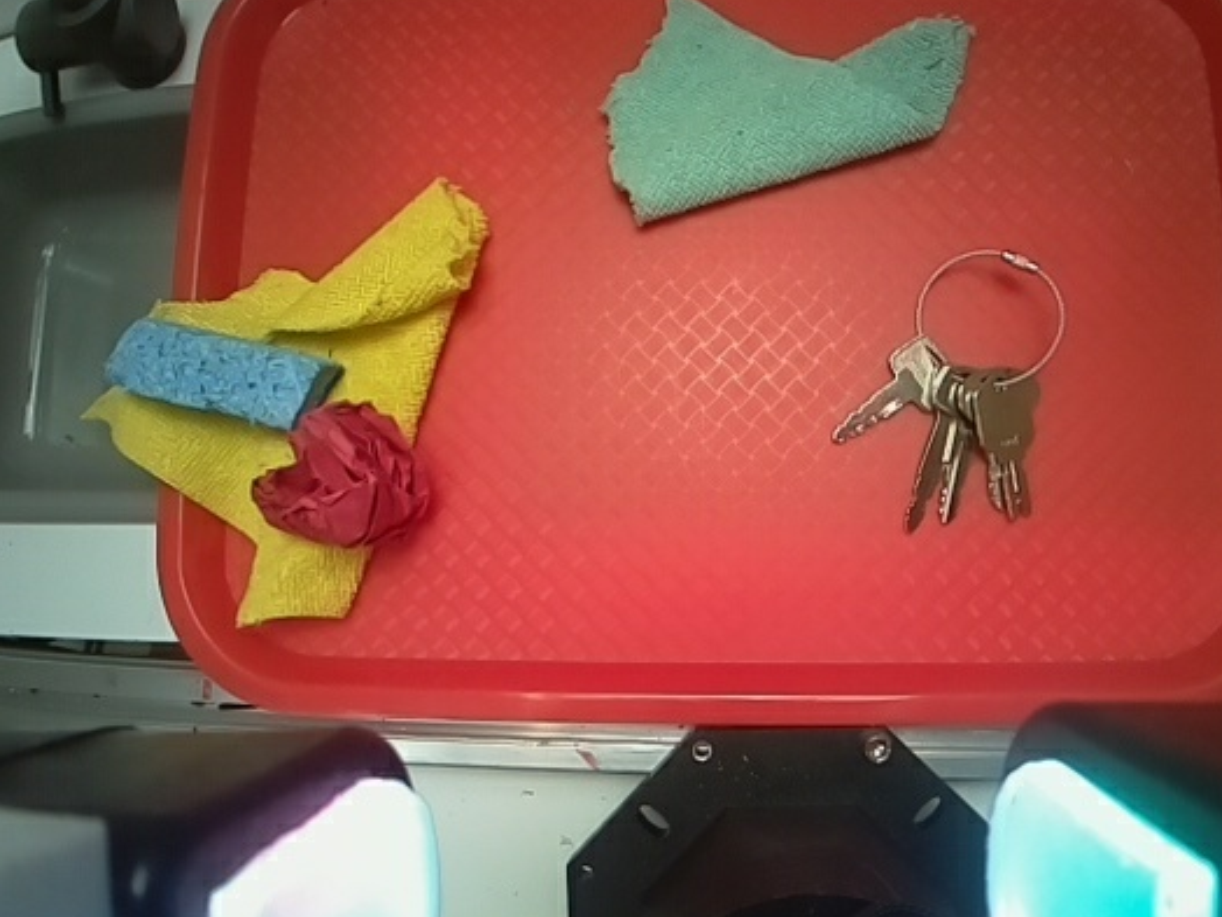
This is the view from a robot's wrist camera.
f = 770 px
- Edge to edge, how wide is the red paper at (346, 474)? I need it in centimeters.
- 4.4 cm.
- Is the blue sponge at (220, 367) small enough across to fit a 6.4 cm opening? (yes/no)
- Yes.
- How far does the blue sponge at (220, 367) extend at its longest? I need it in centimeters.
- 7.2 cm.
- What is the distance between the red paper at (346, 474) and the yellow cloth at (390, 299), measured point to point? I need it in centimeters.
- 6.4 cm.
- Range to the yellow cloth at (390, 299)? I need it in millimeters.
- 260 mm.
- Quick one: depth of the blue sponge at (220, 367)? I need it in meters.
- 0.254 m.
